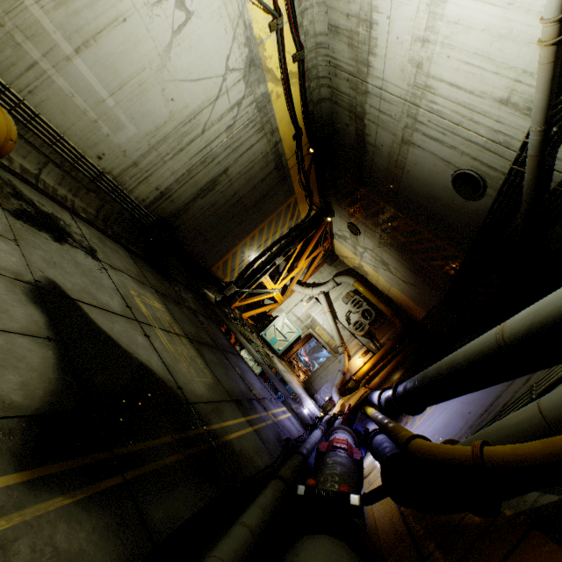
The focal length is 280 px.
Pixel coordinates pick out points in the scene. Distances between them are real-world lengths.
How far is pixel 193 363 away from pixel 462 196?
7.43 meters

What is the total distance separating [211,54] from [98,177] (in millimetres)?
3487

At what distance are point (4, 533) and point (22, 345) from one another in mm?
1297

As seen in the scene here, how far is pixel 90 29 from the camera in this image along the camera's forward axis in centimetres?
447

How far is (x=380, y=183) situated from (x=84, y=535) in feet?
33.5

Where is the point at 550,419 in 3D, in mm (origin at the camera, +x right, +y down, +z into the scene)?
(2005, 1031, 2094)

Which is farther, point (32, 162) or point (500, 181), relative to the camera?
point (500, 181)

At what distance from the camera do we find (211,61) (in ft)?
19.5

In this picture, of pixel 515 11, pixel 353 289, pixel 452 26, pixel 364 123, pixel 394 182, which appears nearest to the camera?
pixel 515 11

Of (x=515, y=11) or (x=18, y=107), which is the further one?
(x=18, y=107)

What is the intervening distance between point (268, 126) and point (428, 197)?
5082 mm

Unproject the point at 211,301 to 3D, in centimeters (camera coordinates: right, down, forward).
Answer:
(-286, 84, 1149)

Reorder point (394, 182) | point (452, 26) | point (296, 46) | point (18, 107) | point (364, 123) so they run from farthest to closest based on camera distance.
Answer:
point (394, 182) → point (364, 123) → point (296, 46) → point (452, 26) → point (18, 107)

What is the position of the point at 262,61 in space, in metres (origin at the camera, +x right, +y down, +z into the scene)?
(-0.45, -5.21, 6.68)

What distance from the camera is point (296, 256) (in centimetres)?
1845

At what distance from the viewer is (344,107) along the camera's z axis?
27.0 ft

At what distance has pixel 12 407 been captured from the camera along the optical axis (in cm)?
173

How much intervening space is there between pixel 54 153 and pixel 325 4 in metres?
6.60

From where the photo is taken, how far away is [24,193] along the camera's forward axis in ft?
14.1

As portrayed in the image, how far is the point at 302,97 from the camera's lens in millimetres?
8102

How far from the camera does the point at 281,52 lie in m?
6.76

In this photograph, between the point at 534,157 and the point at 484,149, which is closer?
the point at 534,157

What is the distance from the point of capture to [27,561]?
127 cm
